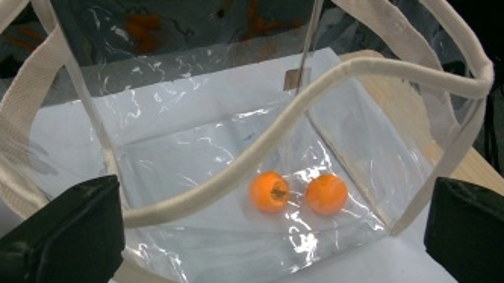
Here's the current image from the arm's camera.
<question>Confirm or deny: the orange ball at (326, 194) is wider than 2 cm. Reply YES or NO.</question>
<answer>YES</answer>
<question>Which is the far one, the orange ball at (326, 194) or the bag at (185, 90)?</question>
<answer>bag</answer>
